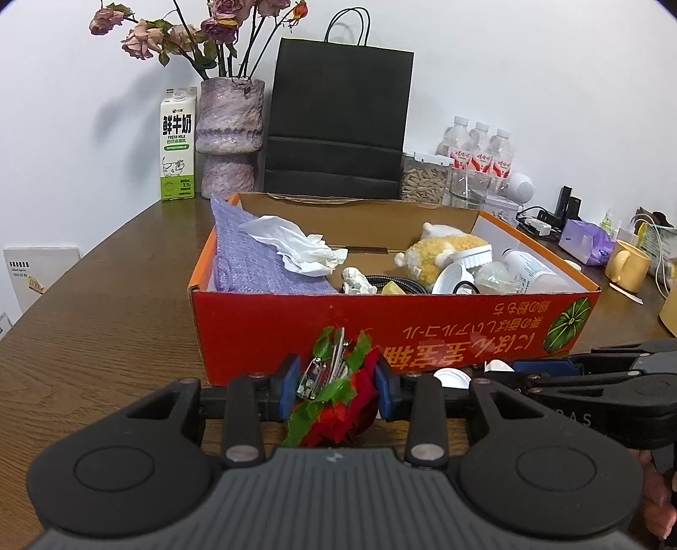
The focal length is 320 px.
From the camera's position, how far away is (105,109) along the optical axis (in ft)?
1.74

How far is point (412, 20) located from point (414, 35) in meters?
0.04

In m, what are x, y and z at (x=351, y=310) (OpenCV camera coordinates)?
(0.008, 0.015, 0.167)

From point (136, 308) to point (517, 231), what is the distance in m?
0.43

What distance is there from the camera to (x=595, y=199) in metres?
0.76

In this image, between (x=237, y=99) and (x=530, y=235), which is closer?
(x=237, y=99)

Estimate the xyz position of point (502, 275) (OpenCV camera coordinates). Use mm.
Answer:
(146, -7, 250)

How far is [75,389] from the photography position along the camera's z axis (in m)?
0.15

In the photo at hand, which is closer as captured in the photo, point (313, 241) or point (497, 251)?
point (313, 241)

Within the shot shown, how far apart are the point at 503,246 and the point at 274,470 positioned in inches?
15.38

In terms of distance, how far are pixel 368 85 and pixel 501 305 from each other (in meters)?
0.50

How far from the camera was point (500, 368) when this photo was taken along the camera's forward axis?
206mm

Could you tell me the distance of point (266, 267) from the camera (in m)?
0.23

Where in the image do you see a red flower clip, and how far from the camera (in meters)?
[334, 394], 0.122 meters

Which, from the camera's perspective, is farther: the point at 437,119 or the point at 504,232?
the point at 437,119

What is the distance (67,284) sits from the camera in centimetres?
26.3

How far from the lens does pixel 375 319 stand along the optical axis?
17.3 centimetres

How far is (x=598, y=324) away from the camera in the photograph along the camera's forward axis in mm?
304
